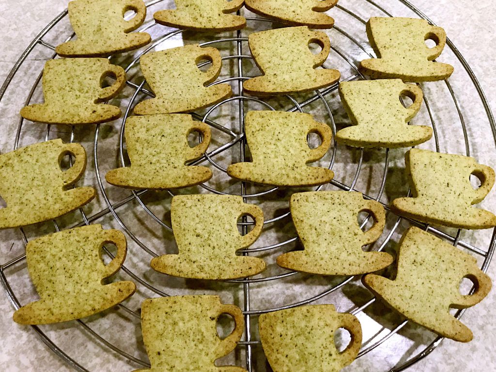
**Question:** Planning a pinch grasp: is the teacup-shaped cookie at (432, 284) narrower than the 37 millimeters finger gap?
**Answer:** no

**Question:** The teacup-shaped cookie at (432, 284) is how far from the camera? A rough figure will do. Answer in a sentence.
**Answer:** The teacup-shaped cookie at (432, 284) has a depth from the camera of 278 millimeters.

